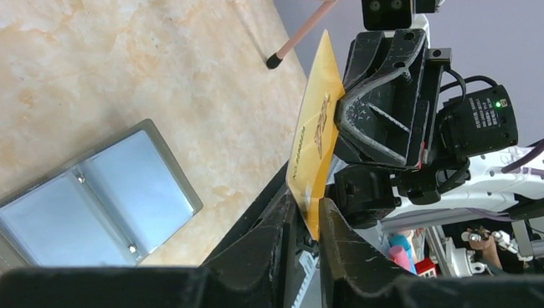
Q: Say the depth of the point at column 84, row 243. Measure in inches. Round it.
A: The camera is 11 in from the point at column 84, row 243.
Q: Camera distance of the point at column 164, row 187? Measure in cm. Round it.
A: About 35 cm.
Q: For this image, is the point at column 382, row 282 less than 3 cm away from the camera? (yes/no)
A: no
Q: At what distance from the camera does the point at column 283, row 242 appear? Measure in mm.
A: Approximately 98 mm.
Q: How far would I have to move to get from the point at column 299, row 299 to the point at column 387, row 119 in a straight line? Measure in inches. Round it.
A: Around 14 in, point to point.
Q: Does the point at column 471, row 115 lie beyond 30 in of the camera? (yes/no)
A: no
